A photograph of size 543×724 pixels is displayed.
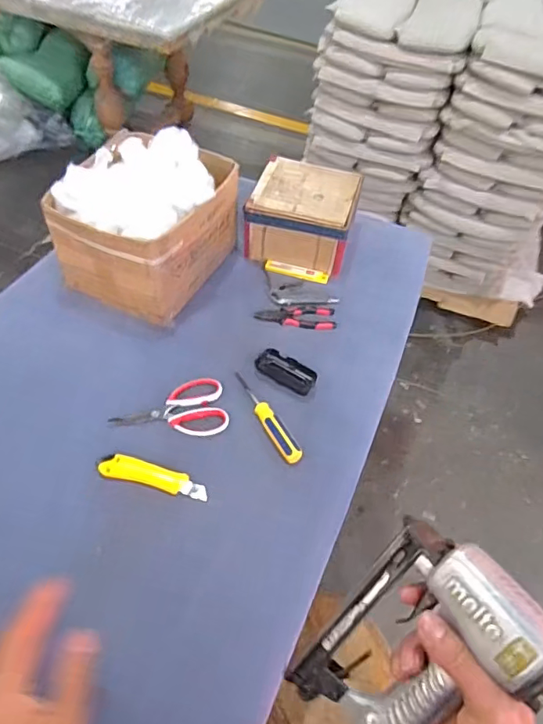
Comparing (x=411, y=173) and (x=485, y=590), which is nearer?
(x=485, y=590)

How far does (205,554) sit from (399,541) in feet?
1.387

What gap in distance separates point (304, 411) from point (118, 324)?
38.5 cm

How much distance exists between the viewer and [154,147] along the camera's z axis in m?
0.966

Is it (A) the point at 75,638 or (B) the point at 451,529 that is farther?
(B) the point at 451,529

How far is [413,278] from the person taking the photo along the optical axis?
3.737ft

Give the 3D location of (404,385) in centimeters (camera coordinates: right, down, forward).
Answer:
(48.7, 8.5, 191.0)

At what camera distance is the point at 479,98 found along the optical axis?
64.24 inches

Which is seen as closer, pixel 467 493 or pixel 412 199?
pixel 467 493

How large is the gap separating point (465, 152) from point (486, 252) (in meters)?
0.392

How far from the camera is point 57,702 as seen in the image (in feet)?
1.156

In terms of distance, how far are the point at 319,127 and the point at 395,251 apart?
2.968 ft

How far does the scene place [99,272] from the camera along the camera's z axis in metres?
0.958

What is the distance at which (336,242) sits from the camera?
106.1 cm

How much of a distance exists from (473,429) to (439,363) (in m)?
0.280

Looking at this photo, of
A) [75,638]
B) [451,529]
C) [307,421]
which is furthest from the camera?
[451,529]

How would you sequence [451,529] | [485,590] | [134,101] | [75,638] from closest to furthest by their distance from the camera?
[485,590]
[75,638]
[451,529]
[134,101]

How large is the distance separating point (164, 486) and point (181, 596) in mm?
159

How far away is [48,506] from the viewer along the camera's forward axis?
756mm

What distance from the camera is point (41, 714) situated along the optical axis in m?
0.346

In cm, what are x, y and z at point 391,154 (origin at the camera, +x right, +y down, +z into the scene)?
(42.4, -73.4, 183.5)

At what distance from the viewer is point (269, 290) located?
3.489 ft

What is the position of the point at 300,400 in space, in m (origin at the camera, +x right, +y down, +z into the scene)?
(0.049, 0.067, 0.895)
